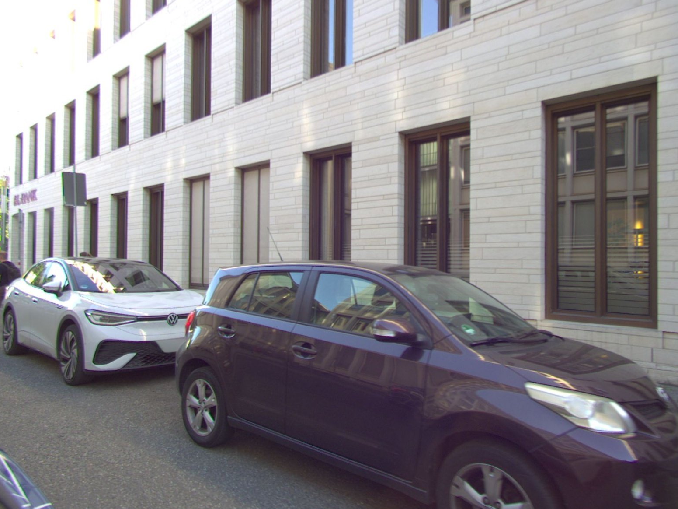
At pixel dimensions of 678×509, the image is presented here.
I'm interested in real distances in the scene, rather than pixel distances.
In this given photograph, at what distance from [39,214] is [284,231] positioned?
1683 cm

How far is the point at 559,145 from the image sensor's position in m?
5.94

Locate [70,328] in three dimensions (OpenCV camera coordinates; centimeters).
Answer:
(-331, 88, 549)

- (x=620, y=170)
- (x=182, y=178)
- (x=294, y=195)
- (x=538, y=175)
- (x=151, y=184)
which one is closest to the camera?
(x=538, y=175)

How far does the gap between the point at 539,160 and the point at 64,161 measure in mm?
19308

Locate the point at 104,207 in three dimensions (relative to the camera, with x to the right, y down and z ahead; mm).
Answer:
(-8316, -1626, 15745)

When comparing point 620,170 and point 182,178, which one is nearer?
point 620,170

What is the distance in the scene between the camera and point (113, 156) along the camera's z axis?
50.2 feet

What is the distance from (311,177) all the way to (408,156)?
2.37 m

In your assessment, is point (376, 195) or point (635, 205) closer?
point (376, 195)

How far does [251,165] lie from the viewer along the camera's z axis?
10.4 metres

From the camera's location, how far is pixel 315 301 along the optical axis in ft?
15.3

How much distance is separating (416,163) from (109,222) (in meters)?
12.1

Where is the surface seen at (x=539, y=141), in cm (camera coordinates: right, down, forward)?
(281, -154, 602)

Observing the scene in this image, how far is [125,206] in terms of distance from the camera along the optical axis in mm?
15209

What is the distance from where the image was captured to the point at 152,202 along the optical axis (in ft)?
46.0

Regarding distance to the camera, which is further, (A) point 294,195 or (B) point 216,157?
(B) point 216,157

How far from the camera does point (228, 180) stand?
1079 cm

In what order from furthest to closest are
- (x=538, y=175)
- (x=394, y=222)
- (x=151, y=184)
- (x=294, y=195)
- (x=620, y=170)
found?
(x=151, y=184)
(x=620, y=170)
(x=294, y=195)
(x=394, y=222)
(x=538, y=175)

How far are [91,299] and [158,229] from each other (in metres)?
9.21

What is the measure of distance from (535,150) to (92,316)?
6.09 meters

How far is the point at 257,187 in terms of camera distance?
10.5 m

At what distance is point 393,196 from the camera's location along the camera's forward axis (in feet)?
24.9
